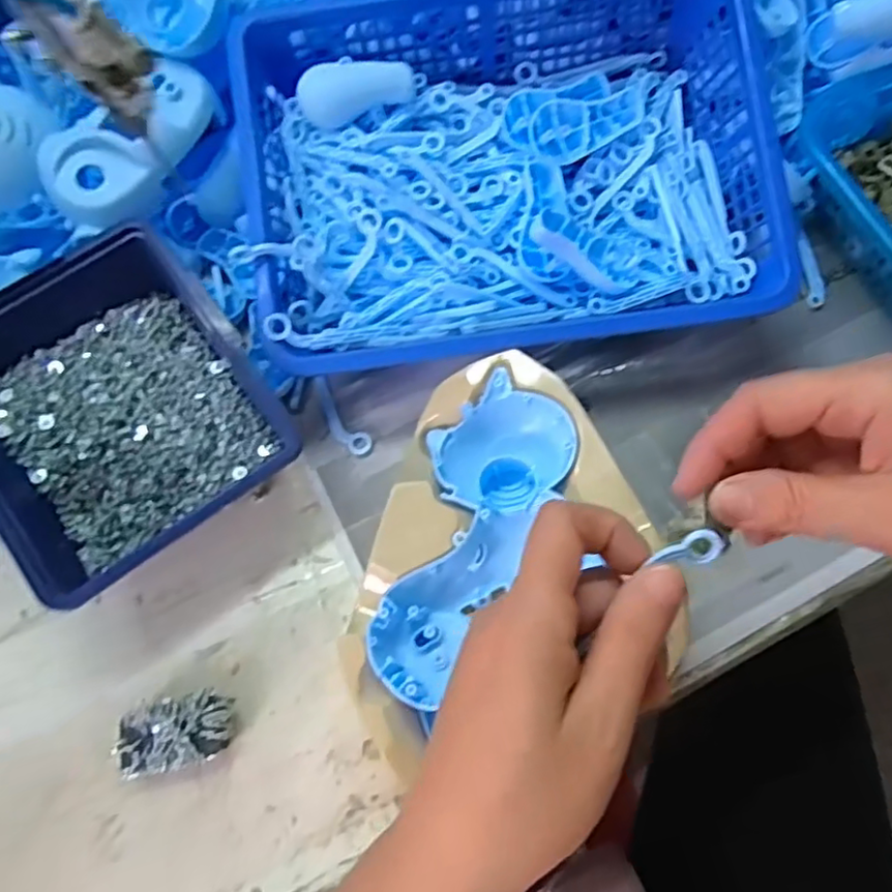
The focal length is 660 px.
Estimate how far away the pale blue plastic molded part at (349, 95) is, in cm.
39.1
